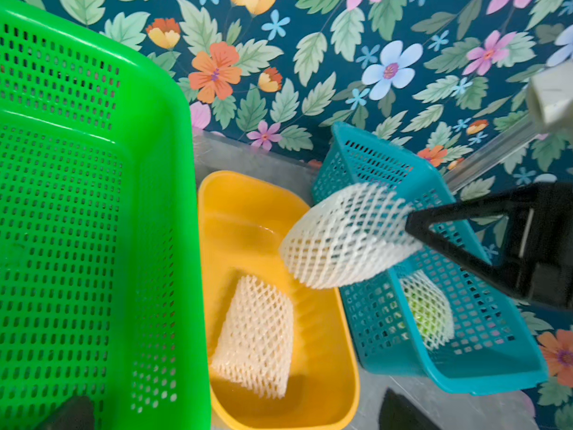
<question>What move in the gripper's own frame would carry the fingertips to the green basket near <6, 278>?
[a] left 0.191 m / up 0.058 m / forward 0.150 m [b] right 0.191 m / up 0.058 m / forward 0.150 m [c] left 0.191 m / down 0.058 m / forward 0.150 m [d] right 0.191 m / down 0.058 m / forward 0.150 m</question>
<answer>c</answer>
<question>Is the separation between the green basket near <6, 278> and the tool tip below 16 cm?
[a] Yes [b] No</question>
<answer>b</answer>
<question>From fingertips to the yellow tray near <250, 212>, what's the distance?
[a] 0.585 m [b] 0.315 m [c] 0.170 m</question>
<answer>b</answer>
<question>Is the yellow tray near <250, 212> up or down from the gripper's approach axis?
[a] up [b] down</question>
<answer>b</answer>
